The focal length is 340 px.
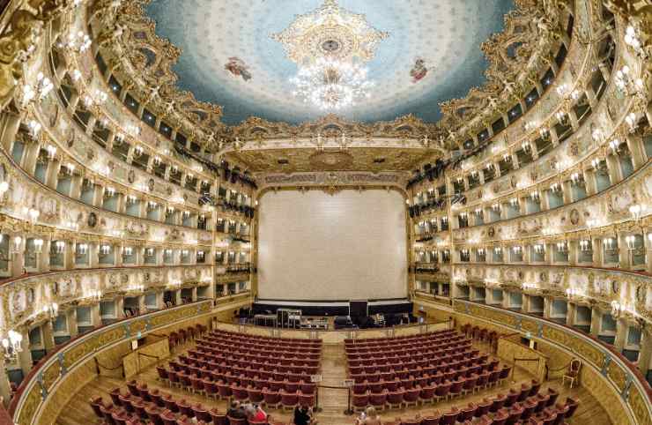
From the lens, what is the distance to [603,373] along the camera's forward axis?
11.0 m

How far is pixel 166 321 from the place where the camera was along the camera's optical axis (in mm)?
19766

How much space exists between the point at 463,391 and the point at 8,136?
16.5 meters

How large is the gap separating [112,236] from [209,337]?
7840 mm

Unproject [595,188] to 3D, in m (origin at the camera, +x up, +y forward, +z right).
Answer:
(0.96, 13.38, 10.63)

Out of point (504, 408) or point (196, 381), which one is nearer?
point (504, 408)

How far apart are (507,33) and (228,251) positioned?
23468 mm

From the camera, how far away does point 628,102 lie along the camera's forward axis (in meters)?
9.92

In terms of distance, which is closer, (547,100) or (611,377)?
(611,377)

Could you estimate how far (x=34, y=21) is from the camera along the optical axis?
17.7 feet

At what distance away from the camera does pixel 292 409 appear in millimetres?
11781

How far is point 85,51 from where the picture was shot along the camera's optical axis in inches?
525

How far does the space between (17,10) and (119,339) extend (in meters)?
14.8

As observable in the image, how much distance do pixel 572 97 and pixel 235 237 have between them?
23762 mm

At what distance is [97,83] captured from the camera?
15.0m

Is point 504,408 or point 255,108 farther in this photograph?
point 255,108

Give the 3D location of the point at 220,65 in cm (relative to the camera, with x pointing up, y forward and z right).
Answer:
(766, 1769, -550)

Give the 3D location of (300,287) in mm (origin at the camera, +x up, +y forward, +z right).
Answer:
(-6653, 29922, -2295)

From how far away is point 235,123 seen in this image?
79.7ft

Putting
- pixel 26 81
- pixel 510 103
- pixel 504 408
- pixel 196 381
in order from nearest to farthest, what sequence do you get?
1. pixel 26 81
2. pixel 504 408
3. pixel 196 381
4. pixel 510 103

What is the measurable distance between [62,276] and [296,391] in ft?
31.2

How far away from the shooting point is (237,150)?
25172 millimetres

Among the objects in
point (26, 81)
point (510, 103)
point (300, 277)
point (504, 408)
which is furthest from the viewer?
point (300, 277)
